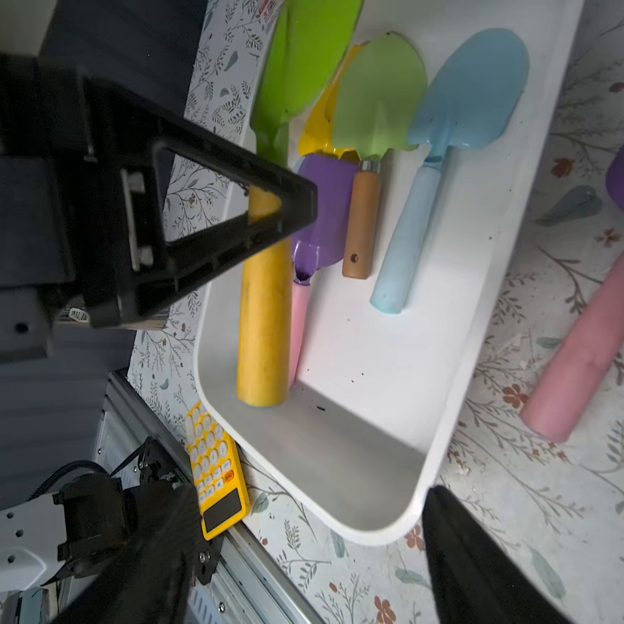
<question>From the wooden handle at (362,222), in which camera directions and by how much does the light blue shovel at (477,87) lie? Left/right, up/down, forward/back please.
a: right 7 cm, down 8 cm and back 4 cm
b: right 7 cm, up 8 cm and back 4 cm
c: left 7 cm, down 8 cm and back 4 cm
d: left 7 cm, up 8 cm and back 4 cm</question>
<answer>b</answer>
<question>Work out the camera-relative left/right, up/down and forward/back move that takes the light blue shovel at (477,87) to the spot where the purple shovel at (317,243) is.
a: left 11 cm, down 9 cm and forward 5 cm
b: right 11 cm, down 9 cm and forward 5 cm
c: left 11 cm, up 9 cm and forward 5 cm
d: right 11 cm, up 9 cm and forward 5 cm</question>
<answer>a</answer>
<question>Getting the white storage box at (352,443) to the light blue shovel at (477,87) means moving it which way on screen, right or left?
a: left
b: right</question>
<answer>b</answer>
